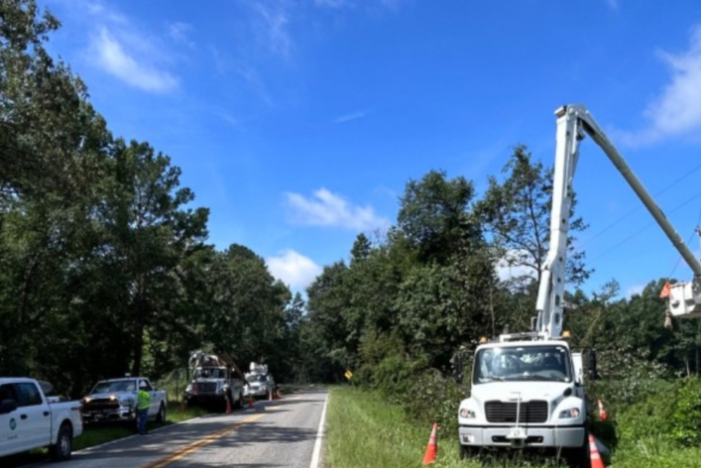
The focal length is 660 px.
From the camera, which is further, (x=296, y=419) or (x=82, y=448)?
(x=296, y=419)

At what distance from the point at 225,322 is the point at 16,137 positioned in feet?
108

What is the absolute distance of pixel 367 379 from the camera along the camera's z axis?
43.0 metres

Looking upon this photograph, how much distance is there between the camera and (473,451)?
11196 mm

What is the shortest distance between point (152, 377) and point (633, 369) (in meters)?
35.0

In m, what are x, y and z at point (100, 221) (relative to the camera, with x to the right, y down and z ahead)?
(-12.56, -0.61, 33.08)

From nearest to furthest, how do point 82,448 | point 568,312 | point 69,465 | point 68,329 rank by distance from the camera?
point 69,465, point 82,448, point 568,312, point 68,329

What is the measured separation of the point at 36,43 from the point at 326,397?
112 ft

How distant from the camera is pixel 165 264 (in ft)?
123

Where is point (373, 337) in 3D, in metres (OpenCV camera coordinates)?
(1.40, 6.39, 40.33)

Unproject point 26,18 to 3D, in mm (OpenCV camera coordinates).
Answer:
(-8054, -5342, 16547)

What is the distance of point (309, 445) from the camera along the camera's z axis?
605 inches

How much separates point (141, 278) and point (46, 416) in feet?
80.6

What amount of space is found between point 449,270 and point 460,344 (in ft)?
11.6

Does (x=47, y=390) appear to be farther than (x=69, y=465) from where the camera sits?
Yes

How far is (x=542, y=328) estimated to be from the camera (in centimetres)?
1388

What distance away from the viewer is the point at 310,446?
1515 centimetres

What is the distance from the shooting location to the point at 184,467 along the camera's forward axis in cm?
1182

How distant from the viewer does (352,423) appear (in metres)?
18.2

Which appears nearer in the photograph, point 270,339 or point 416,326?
point 416,326

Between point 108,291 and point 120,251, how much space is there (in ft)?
8.16

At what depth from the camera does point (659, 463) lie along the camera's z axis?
9830 millimetres

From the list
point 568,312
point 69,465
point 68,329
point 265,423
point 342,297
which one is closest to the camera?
point 69,465
